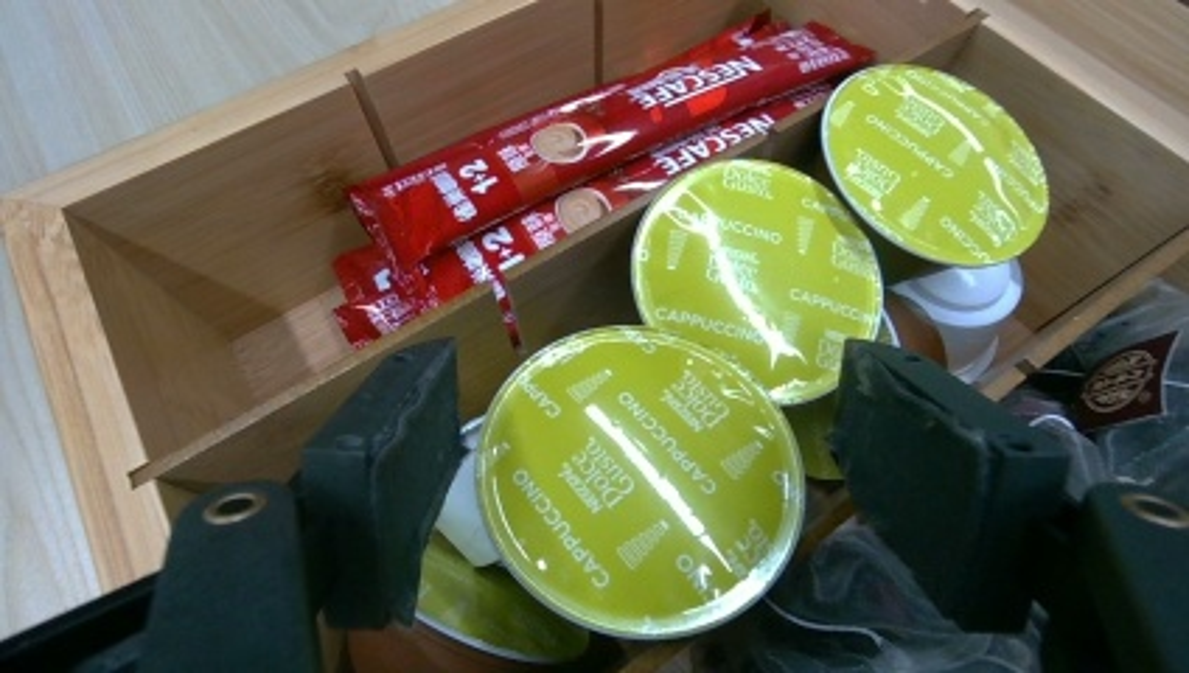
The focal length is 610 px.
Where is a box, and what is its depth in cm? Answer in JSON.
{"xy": [175, 239], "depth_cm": 14.9}
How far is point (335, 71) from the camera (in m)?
0.145
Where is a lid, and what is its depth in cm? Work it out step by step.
Location: (640, 480)
Opposite edges: (522, 366), (754, 598)
Size in pixels = √((754 − 522)² + (598 − 366)²) = 328 px
Real size ≈ 5.2 cm
Distance = focal length × real size ÷ size in pixels = 610 × 5.2 ÷ 328 = 9.7 cm
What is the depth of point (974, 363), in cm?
16.5
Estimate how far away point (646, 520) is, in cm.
9.2
